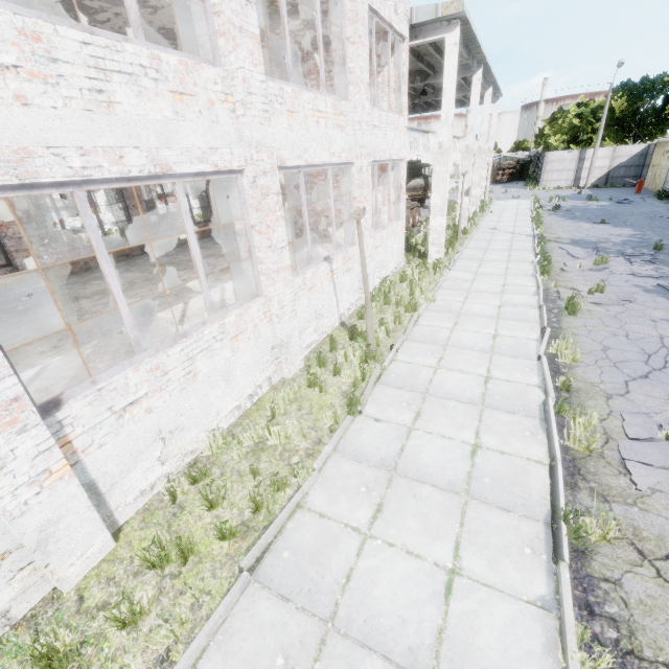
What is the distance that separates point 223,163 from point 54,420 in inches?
159

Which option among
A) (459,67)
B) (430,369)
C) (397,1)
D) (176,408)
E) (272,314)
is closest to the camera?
(176,408)

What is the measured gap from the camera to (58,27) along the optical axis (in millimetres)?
3131

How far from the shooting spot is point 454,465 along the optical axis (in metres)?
4.89

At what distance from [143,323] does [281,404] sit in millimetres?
3960

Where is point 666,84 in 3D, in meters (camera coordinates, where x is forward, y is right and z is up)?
(30.52, 30.28, 22.84)

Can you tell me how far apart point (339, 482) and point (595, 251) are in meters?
15.3

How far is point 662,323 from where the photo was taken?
820 centimetres

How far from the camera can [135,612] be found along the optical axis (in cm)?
338

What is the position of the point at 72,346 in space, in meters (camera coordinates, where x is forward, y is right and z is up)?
(6.70, -5.25, -0.24)

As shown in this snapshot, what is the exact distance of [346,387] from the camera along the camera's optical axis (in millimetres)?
6816

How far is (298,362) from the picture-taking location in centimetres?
747

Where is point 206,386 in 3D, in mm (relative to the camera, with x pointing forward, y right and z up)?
(5414, -2073, -837)

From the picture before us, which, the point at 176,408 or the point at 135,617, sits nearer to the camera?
the point at 135,617

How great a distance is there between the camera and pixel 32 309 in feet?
29.4

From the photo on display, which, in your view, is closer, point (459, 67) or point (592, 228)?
point (459, 67)

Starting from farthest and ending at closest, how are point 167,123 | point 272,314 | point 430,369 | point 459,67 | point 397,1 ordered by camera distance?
point 459,67
point 397,1
point 430,369
point 272,314
point 167,123

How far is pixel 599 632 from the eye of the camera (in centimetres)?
310

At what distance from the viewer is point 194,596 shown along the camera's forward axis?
3.54 meters

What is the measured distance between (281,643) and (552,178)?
151 ft

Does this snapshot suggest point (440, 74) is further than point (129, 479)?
Yes

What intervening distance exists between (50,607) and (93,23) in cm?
1289

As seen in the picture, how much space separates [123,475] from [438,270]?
11809mm
